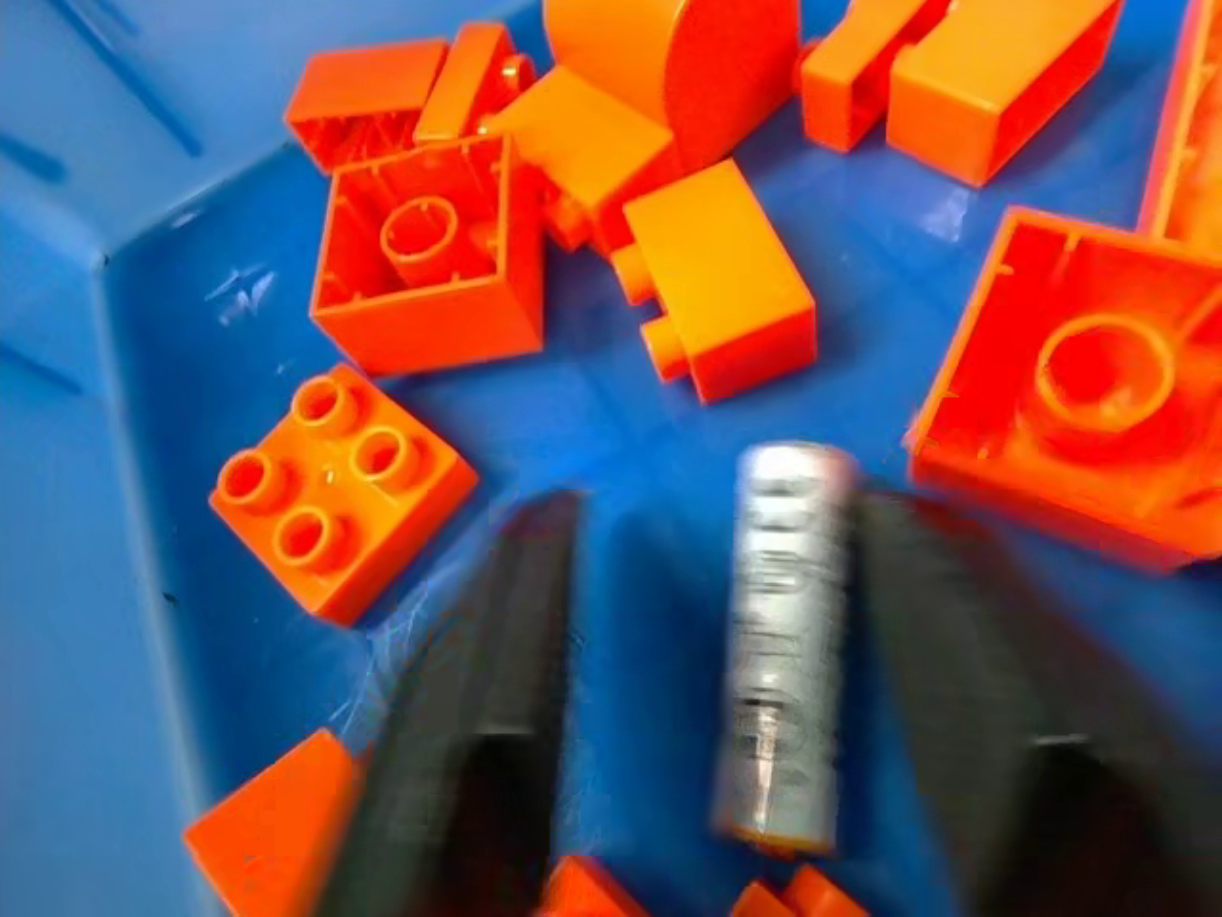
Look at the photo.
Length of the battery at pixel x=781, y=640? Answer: Approx. 2.0 in
